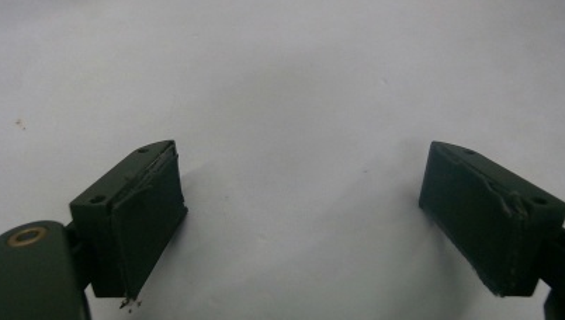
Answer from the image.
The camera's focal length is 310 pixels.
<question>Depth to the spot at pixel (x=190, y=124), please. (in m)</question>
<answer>It's roughly 0.115m from the lens.</answer>
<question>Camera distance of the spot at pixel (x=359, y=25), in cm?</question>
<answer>Roughly 13.9cm.</answer>
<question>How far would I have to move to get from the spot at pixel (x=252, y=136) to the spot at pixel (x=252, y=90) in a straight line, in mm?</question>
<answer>Roughly 21mm in a straight line.</answer>
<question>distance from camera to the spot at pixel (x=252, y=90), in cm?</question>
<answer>Around 12.2cm.</answer>
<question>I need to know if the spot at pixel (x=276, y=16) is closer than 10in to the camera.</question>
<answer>Yes</answer>
